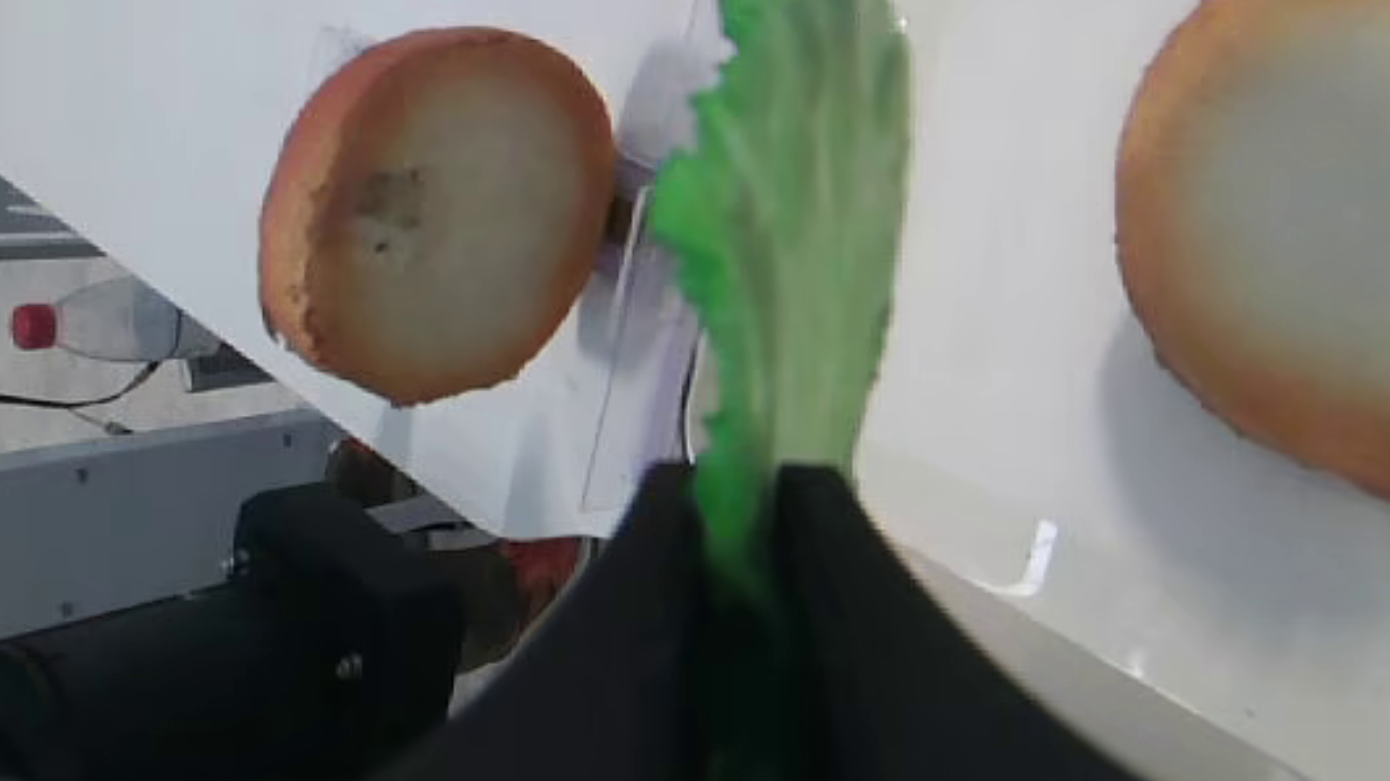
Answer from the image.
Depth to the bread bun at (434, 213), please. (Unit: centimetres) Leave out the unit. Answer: 30
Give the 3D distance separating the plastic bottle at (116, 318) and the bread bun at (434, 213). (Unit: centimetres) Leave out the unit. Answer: 70
